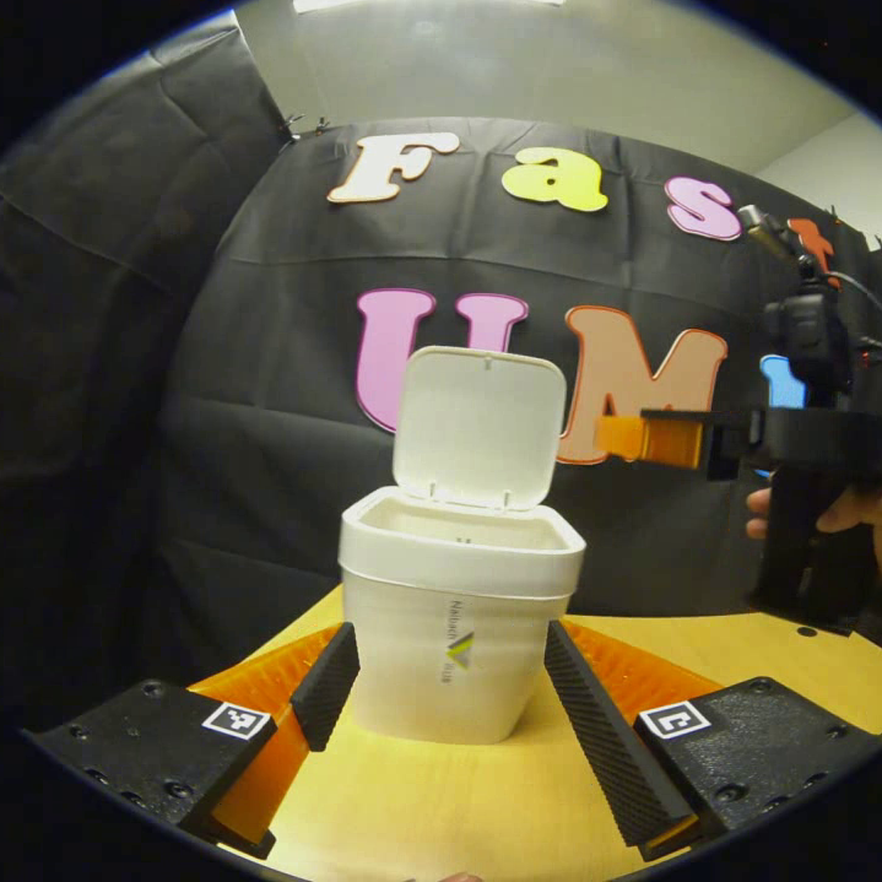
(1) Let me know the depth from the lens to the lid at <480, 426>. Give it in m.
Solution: 0.444 m.
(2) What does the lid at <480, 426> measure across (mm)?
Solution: 188 mm.
